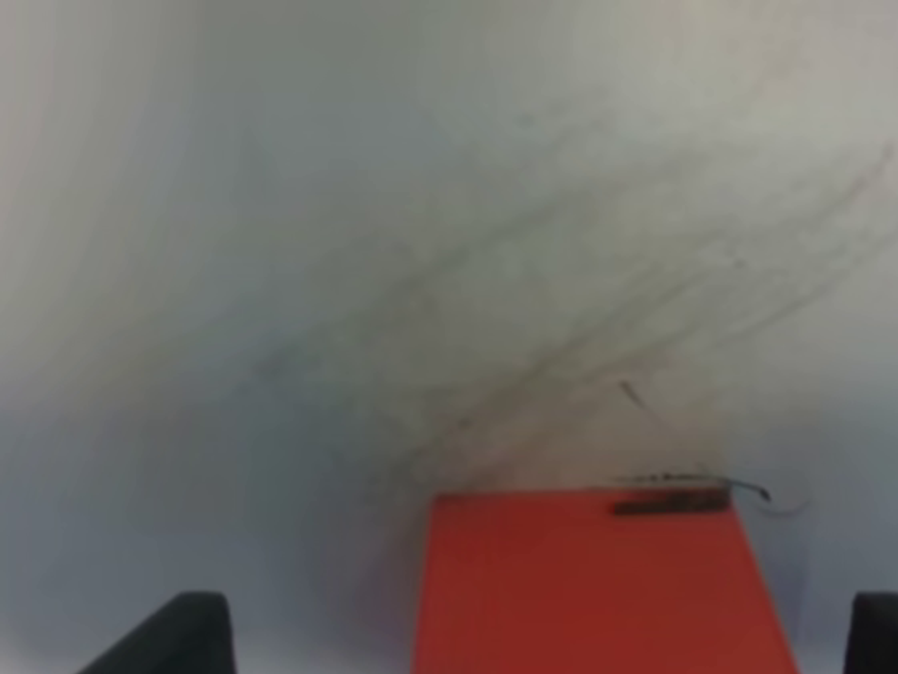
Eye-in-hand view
To line the gripper up with the red cube, it needs to move 0.5 cm to the right.
